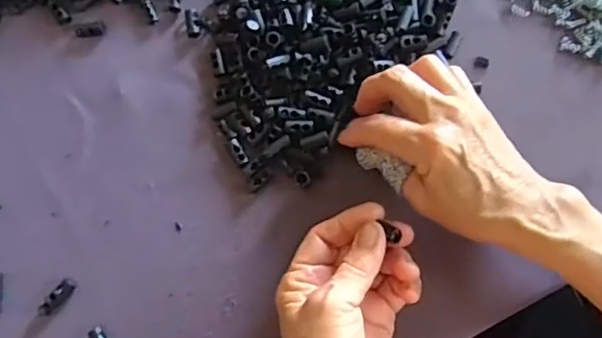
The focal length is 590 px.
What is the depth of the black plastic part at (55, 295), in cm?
36.3
